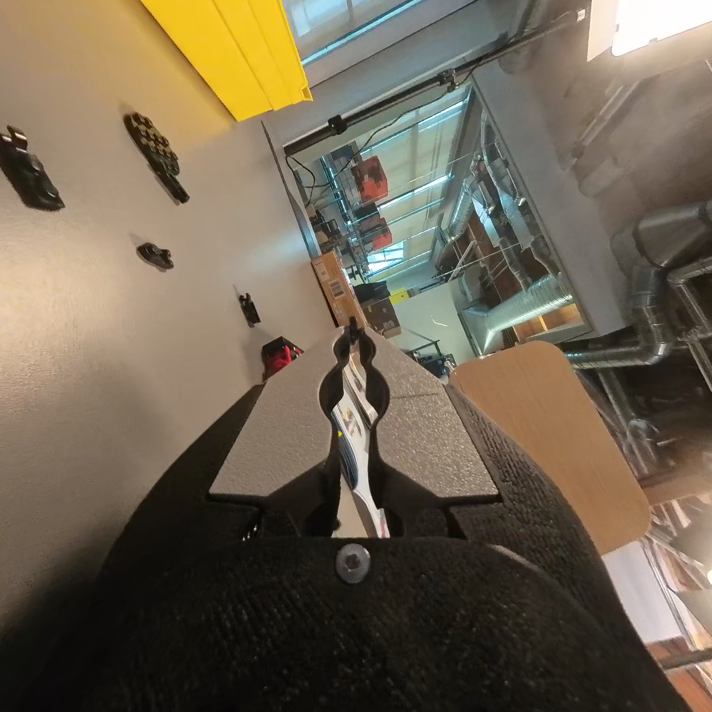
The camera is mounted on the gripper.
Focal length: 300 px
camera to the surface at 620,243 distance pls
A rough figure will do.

Around 98 in

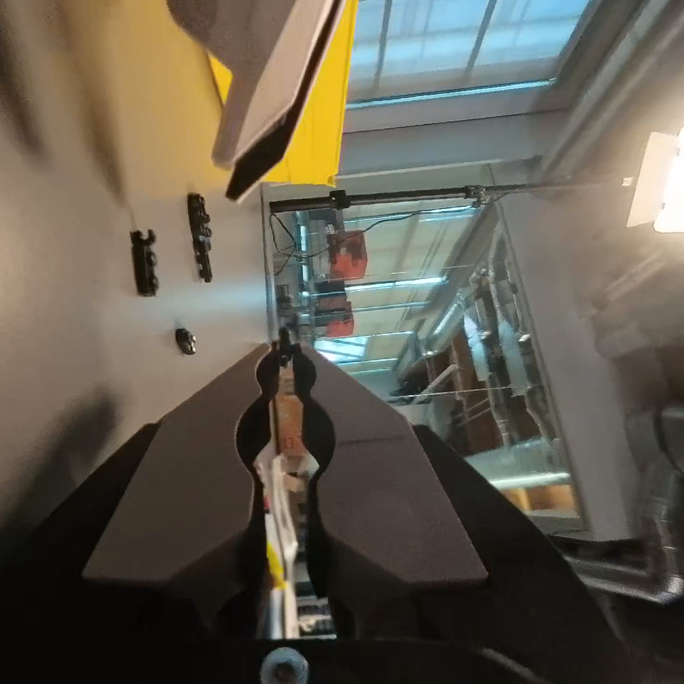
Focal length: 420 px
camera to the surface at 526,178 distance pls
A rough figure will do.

Around 147 in

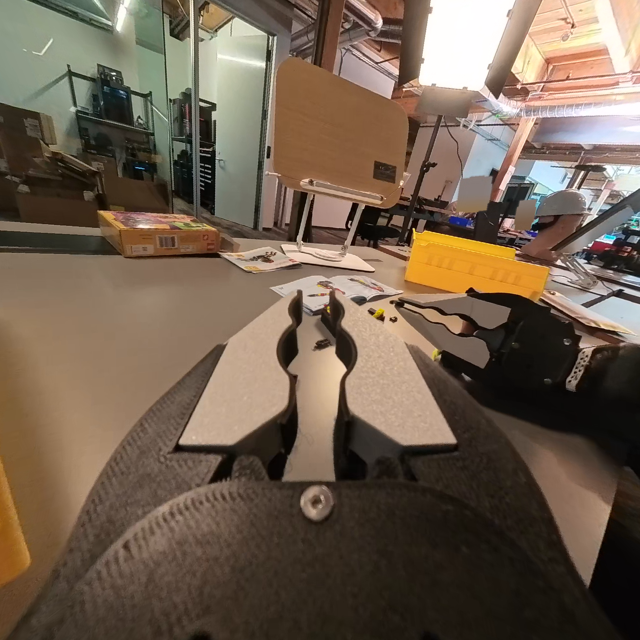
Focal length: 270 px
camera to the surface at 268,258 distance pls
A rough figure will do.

Around 22 in

